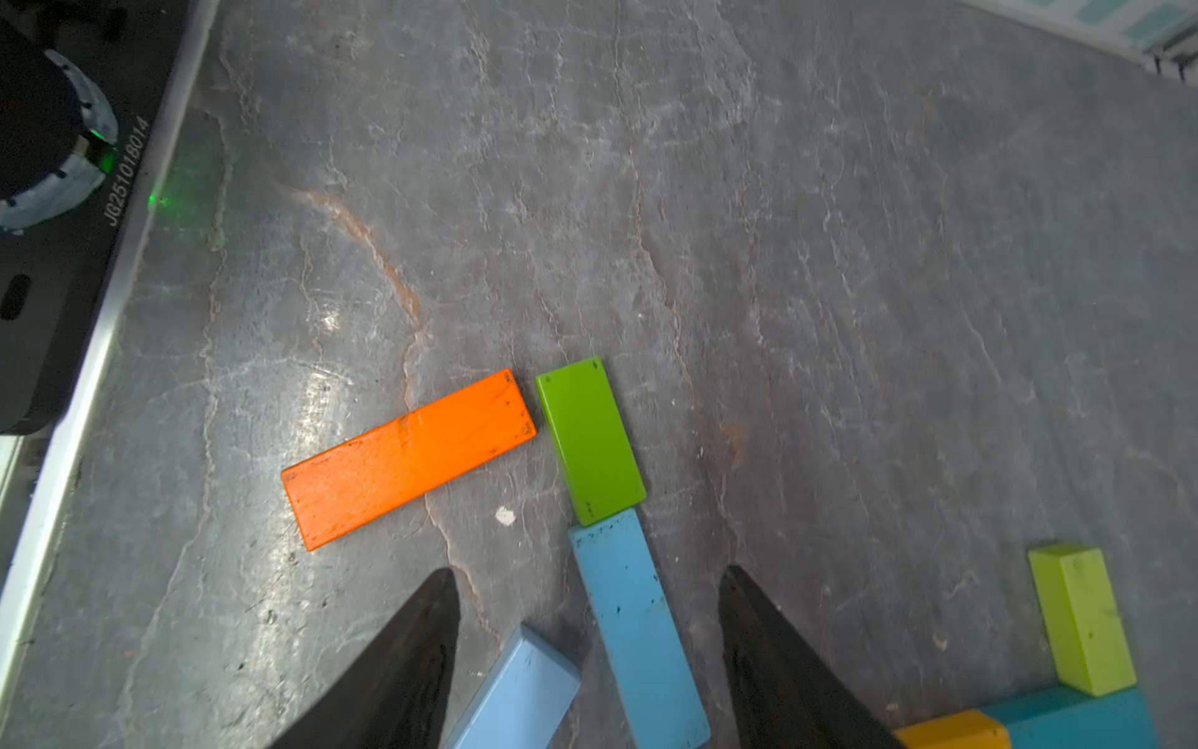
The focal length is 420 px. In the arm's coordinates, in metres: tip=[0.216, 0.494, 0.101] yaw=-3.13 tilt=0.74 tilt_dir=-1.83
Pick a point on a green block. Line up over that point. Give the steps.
Green block: pixel (591, 442)
Going straight down, the gripper lands at: (542, 542)
Offset right in the picture: about 0.017 m
Offset up in the picture: about 0.038 m
Picture right, in the arm's axes = (cos(yaw), sin(yaw)) = (cos(-3.13), sin(-3.13)) = (-1.000, -0.012)
Picture up, in the arm's axes = (-sin(yaw), cos(yaw)) = (0.012, -1.000)
Move = offset right * picture right + offset up * picture up = 0.017 * (-1.000, -0.012) + 0.038 * (0.012, -1.000) = (-0.017, -0.038) m
New position = tip + move = (0.216, 0.494) + (-0.017, -0.038) = (0.199, 0.456) m
Distance to move = sqrt((-0.017)^2 + (-0.038)^2) = 0.042 m
Lined up to begin with (within 0.02 m)? 0.042 >= 0.02, so no
